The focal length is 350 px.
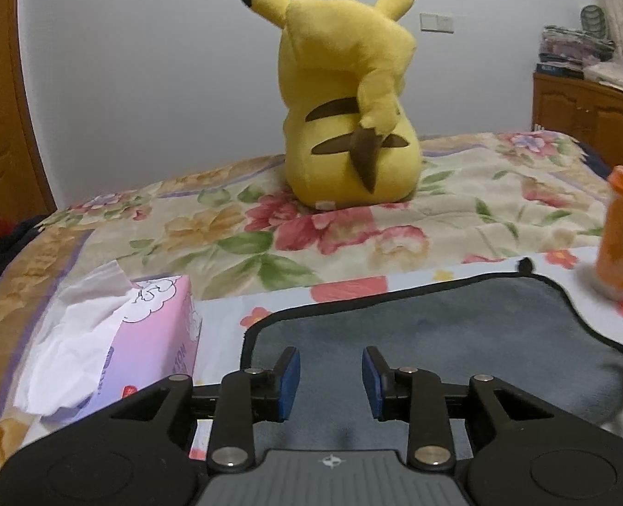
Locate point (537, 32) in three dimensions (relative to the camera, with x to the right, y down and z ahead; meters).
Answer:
(1.167, -1.219, 1.241)

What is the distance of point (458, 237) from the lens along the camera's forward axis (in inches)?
17.29

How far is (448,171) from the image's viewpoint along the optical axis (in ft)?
2.131

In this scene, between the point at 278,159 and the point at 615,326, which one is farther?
the point at 278,159

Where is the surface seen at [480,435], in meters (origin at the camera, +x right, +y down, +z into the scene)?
(0.043, 0.046, 0.071)

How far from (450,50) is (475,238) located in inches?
53.99

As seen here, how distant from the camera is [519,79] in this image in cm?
139.9

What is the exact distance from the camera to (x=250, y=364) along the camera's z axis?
0.249m

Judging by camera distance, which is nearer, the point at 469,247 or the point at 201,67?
the point at 469,247

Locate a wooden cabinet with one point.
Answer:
(616, 118)

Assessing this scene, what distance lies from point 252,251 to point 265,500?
1.406 feet

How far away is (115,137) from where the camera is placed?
1.337m

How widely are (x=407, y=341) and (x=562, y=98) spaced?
171.8 centimetres

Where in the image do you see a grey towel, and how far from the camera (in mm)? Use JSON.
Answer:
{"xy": [446, 339], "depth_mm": 250}

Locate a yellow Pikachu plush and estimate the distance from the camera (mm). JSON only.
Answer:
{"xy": [349, 109], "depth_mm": 485}

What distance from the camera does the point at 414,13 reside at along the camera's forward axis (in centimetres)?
122.9

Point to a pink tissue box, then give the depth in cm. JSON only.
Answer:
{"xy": [114, 349], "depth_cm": 20.1}

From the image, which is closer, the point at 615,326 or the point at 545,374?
the point at 545,374

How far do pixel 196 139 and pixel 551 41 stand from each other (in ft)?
5.981

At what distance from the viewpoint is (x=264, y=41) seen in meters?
1.239

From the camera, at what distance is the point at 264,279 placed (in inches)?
15.93
